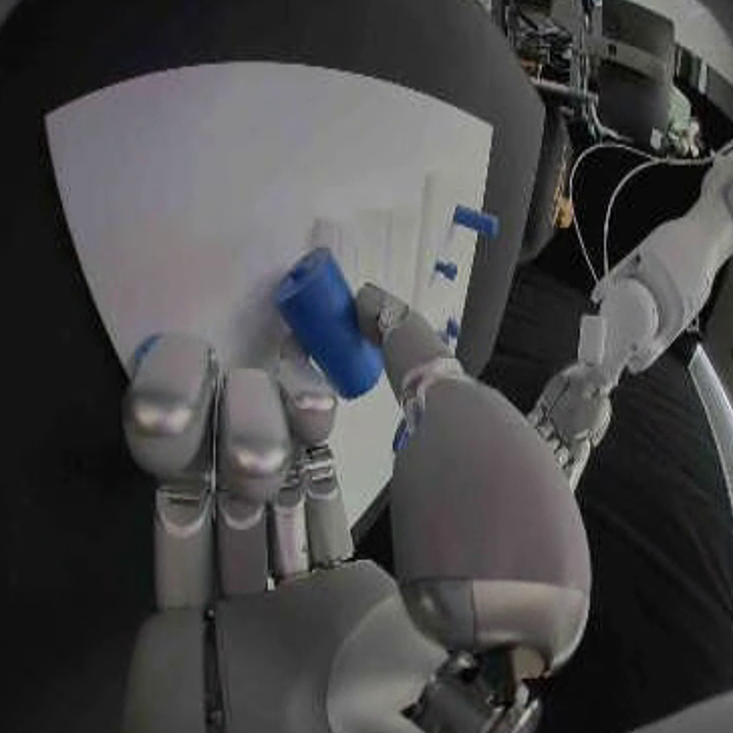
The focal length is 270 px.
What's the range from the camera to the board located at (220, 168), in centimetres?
9.1 centimetres.

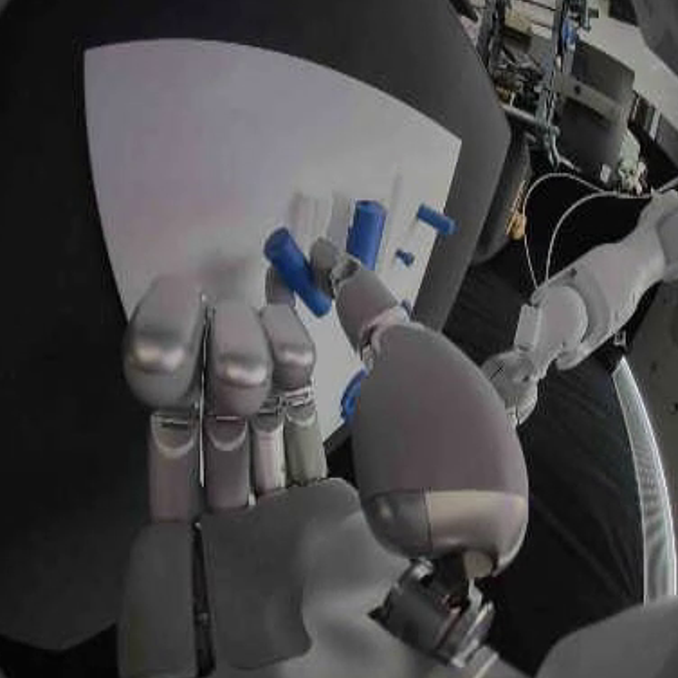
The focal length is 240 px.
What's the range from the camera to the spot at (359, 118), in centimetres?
14.4 centimetres.

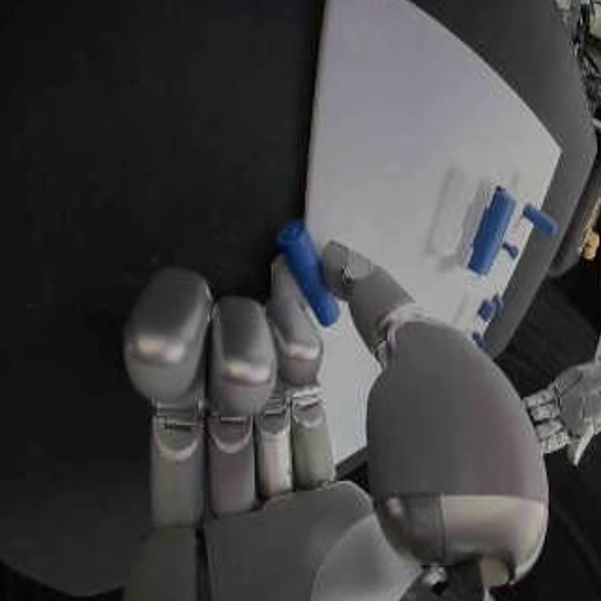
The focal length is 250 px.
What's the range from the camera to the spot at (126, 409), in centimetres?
12.4 centimetres.

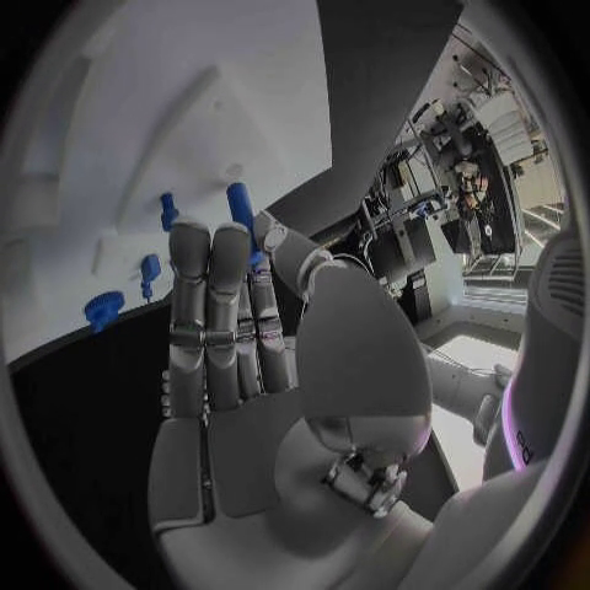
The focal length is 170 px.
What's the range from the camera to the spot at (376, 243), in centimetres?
111.6 centimetres.

